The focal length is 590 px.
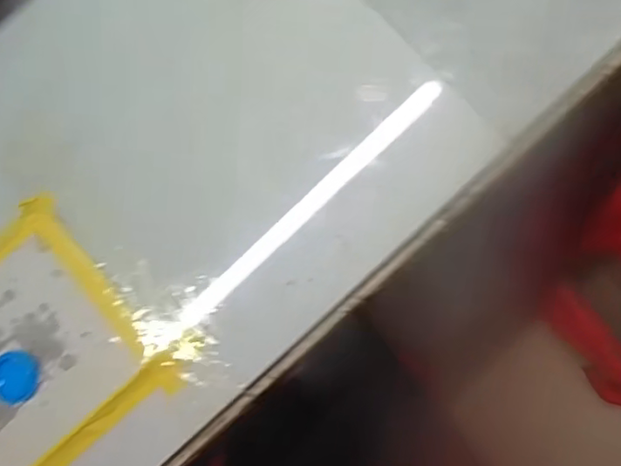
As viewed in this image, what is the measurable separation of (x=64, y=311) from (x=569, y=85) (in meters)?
0.328

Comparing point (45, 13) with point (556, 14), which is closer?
point (556, 14)

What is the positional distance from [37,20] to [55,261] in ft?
0.509

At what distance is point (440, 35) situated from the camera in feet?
1.182

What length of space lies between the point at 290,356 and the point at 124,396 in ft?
0.333

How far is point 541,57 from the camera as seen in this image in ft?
1.127

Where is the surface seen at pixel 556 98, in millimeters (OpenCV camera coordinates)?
(143, -78, 336)

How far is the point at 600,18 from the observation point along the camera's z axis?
337 millimetres

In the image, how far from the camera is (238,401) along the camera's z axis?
0.349 metres

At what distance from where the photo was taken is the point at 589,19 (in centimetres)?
33.9

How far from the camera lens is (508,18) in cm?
35.3

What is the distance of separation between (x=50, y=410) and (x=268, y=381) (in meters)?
0.132

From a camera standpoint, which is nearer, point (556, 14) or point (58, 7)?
point (556, 14)

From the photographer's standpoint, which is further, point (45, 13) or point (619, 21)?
point (45, 13)

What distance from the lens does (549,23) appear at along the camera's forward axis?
1.134 ft

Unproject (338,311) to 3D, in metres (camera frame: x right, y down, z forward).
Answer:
(0.017, 0.047, 0.346)

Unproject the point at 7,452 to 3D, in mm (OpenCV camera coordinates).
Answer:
(-181, 131, 359)

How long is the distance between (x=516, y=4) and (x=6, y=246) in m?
0.345

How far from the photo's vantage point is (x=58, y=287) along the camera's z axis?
0.363m

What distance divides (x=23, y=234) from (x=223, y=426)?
0.169 meters

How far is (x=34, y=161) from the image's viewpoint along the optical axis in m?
0.377
